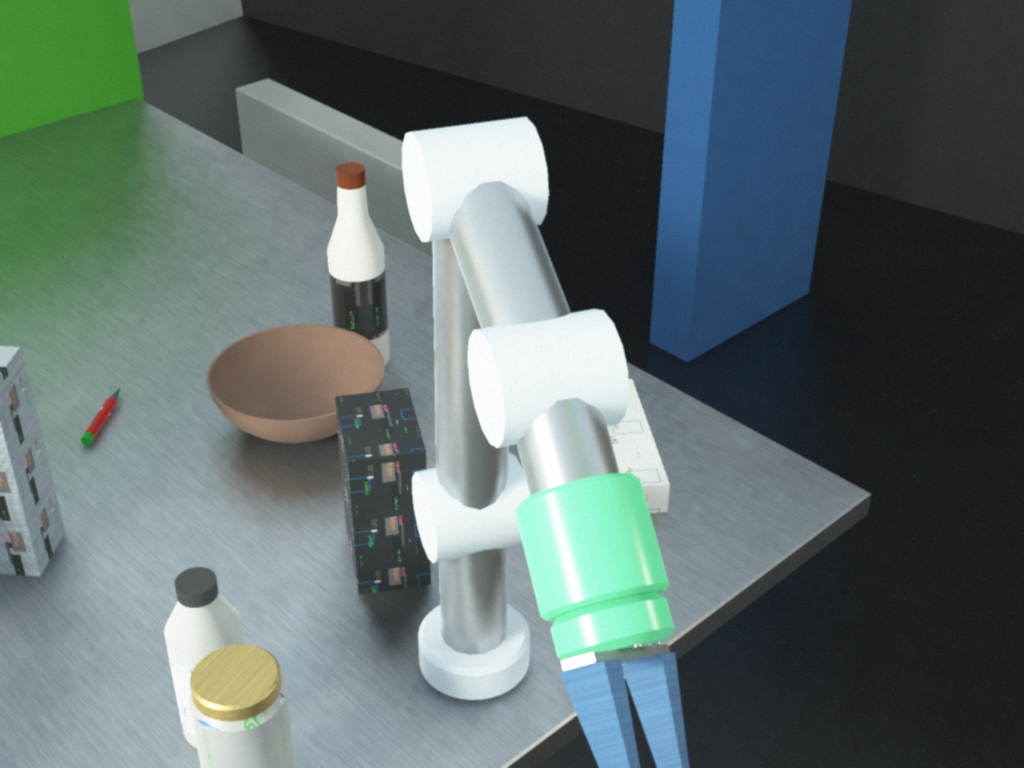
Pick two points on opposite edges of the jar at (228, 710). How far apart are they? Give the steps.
Real size ≈ 6.5 cm
Endpoints: (191, 715), (288, 703)
Apparent size = √((288 − 191)² + (715 − 703)²) = 98 px
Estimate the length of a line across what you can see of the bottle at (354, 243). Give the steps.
Real size ≈ 19.0 cm
Endpoints: (348, 162), (362, 335)
Apparent size = √((362 − 348)² + (335 − 162)²) = 174 px
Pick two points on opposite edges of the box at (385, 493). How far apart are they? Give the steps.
Real size ≈ 17.6 cm
Endpoints: (377, 391), (394, 589)
Apparent size = √((394 − 377)² + (589 − 391)²) = 199 px
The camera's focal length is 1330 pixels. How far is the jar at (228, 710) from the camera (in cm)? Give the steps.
Distance = focal length × real size / apparent size = 1330 × 6.5 / 98 = 88.2 cm
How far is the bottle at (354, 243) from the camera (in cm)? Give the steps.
Distance = focal length × real size / apparent size = 1330 × 19.0 / 174 = 145.2 cm
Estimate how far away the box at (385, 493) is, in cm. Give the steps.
Distance = focal length × real size / apparent size = 1330 × 17.6 / 199 = 117.6 cm
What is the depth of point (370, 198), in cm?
244.8
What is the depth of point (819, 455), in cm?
252.9
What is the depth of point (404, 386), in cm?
144.8
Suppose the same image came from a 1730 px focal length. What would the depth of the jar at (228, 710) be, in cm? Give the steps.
Distance = focal length × real size / apparent size = 1730 × 6.5 / 98 = 114.7 cm
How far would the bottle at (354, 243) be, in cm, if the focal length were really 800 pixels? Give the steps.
Distance = focal length × real size / apparent size = 800 × 19.0 / 174 = 87.4 cm
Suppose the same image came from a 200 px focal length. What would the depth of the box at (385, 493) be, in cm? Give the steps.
Distance = focal length × real size / apparent size = 200 × 17.6 / 199 = 17.7 cm
